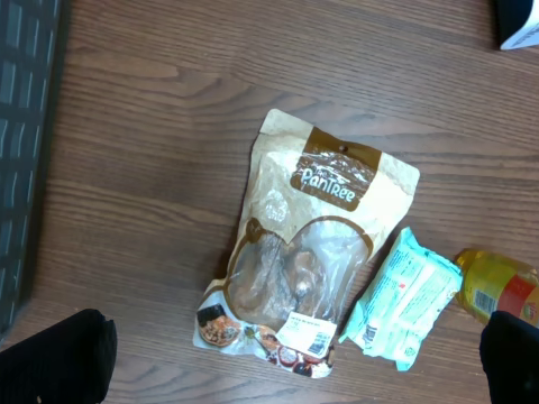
Within the frame, could more equal-width items be lined up side by side to the right of the teal packet @ <412, 290> than to its left?
Answer: No.
Scanning this image left to right, as in English, would you reach the teal packet @ <412, 290> before or after the centre?
Answer: After.
